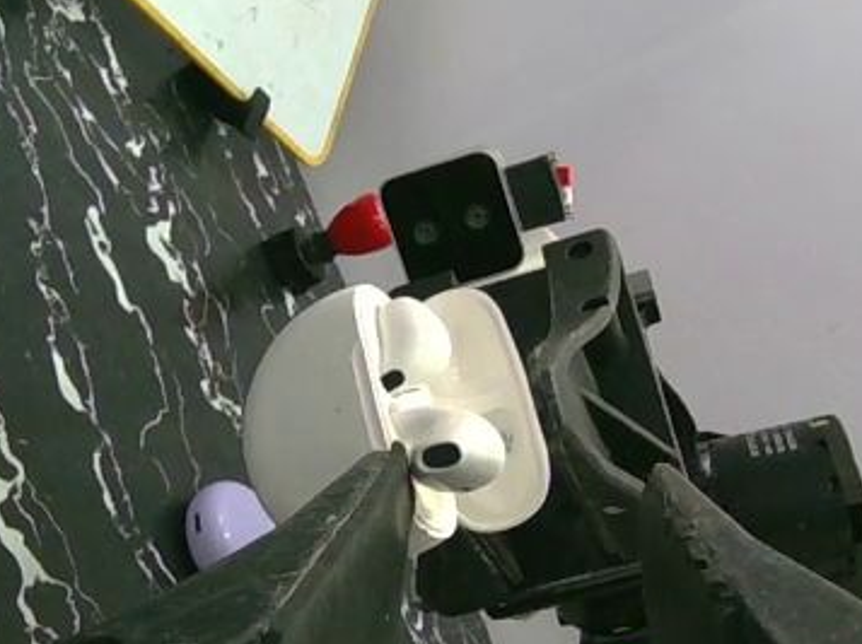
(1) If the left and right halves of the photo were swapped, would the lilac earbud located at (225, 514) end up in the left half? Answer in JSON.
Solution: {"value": "no"}
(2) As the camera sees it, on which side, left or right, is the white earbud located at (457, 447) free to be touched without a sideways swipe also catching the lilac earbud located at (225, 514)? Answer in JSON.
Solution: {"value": "right"}
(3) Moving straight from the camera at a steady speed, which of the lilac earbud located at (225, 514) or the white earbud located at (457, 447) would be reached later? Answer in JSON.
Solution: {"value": "the lilac earbud"}
